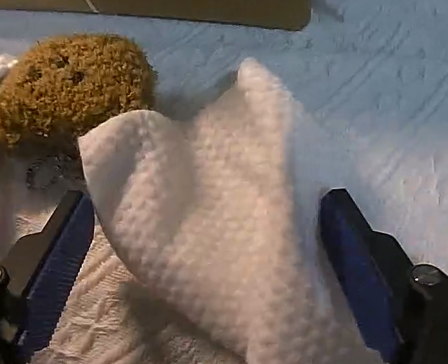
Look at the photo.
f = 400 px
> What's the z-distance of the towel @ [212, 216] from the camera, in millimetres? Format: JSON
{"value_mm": 122}
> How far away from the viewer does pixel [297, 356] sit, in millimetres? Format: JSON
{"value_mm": 96}
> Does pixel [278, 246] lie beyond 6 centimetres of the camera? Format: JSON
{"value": true}
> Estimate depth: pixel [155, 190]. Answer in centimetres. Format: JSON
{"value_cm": 12.2}
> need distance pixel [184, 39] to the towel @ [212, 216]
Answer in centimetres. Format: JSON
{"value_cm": 9.4}
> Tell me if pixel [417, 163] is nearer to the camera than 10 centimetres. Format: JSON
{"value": false}
